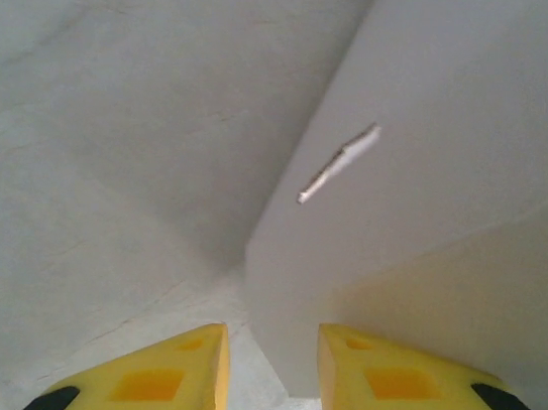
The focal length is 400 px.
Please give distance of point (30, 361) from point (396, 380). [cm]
12.2cm

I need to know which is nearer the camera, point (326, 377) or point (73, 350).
Point (326, 377)

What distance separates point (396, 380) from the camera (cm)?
7.2cm

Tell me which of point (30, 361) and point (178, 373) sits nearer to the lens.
Point (178, 373)

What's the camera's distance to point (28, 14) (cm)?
15.4cm

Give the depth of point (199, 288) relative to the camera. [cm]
16.8cm

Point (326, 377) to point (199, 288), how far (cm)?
9.5cm

